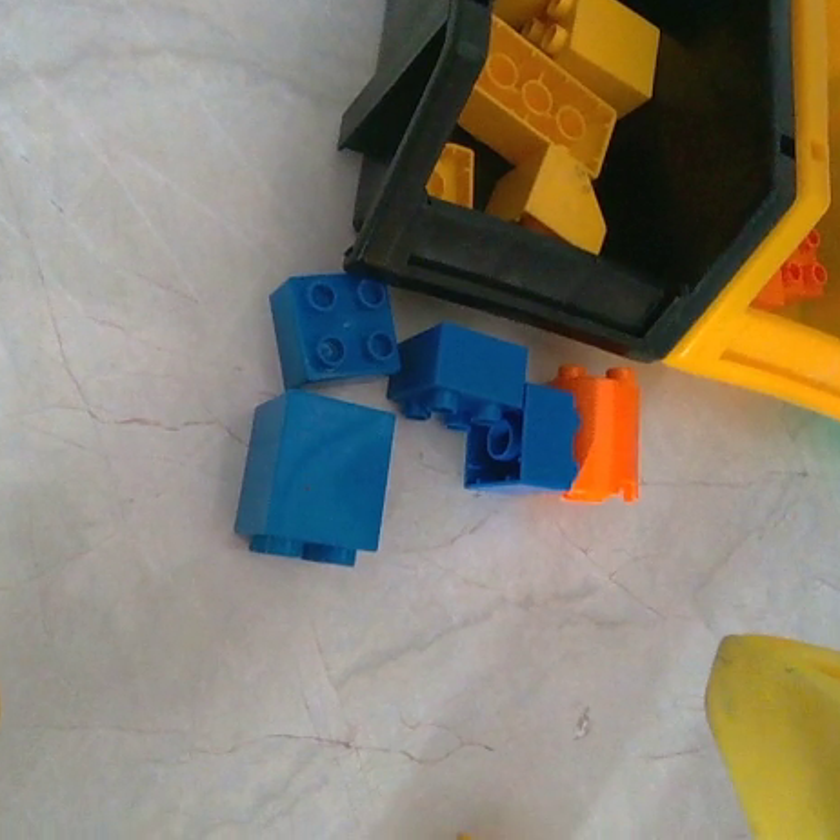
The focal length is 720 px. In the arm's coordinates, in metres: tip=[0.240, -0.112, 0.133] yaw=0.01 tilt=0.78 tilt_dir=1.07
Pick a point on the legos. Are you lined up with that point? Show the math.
Legos: at (317, 475)
Where the gripper would land if it went straight down: (162, 613)
Error right in the image ≈ 0.032 m
Error up in the image ≈ 0.037 m
Image right, in the arm's axes = (cos(yaw), sin(yaw)) = (cos(0.01), sin(0.01)) = (1.000, 0.010)
Image up, in the arm's axes = (-sin(yaw), cos(yaw)) = (-0.010, 1.000)
Move = error right × image right + error up × image up = 0.032 × (1.000, 0.010) + 0.037 × (-0.010, 1.000) = (0.032, 0.037) m
Target = tip + move = (0.240, -0.112) + (0.032, 0.037) = (0.272, -0.075) m
Length of the move = √(0.032² + 0.037²) = 0.049 m
Lined up (within 0.02 m)? 0.049 ≥ 0.02, so no
